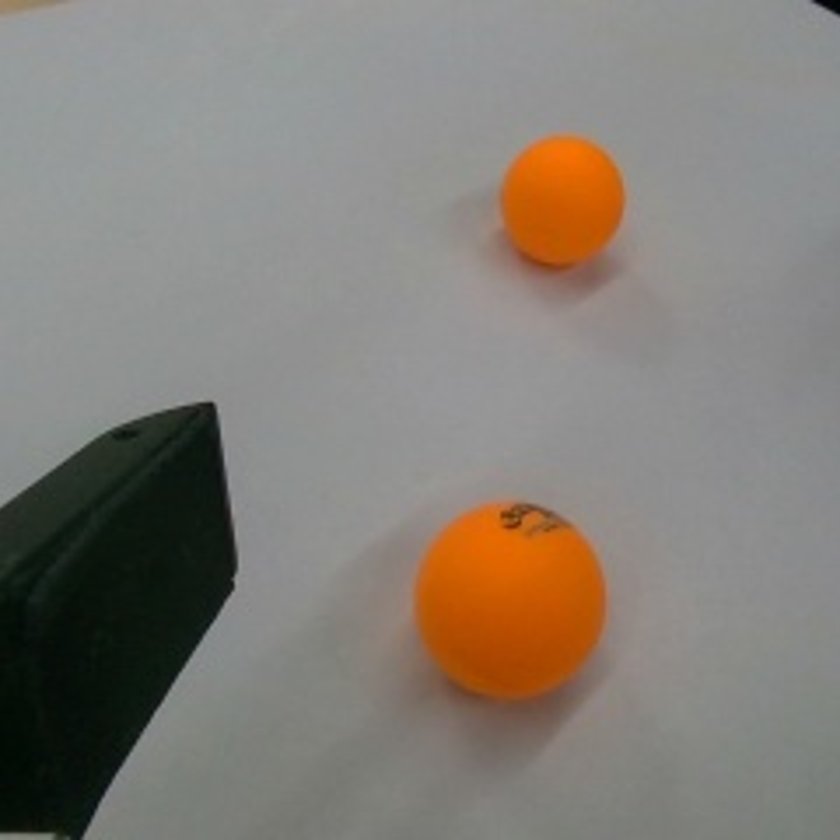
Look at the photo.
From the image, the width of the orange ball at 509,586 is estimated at 37 mm.
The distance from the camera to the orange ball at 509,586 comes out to 145 mm.
